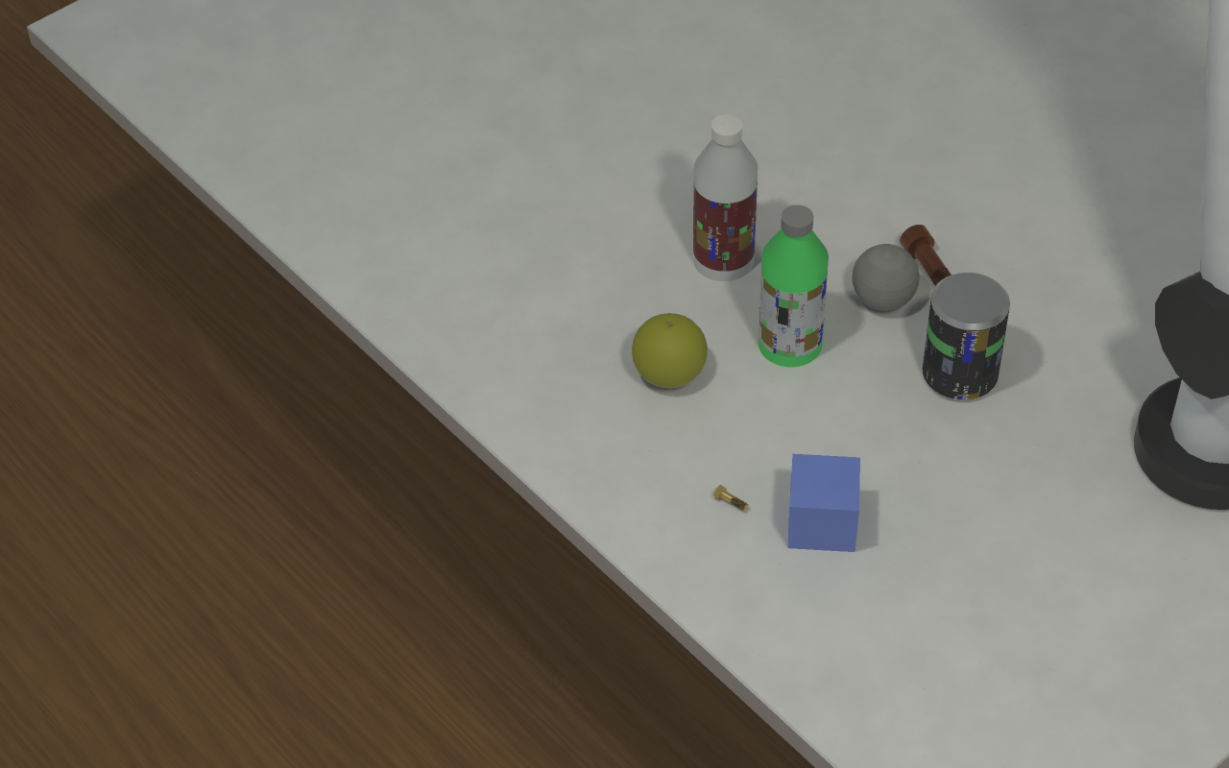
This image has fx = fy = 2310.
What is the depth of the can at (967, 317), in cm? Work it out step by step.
Real size ≈ 12.6 cm
Edges: (955, 399), (975, 272)
Size in pixels = √((975 - 955)² + (399 - 272)²) = 129 px
Depth = focal length × real size / size in pixels = 2310 × 12.6 / 129 = 225.6 cm
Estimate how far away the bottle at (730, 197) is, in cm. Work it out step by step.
Real size ≈ 6.1 cm
Edges: (693, 197), (756, 197)
Size in pixels = 756 - 693 = 63 px
Depth = focal length × real size / size in pixels = 2310 × 6.1 / 63 = 223.7 cm
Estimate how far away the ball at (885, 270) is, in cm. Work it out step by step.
Real size ≈ 6.5 cm
Edges: (885, 244), (885, 310)
Size in pixels = 310 - 244 = 66 px
Depth = focal length × real size / size in pixels = 2310 × 6.5 / 66 = 227.5 cm
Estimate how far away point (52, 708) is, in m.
2.791
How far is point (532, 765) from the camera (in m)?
2.726
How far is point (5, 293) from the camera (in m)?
3.245
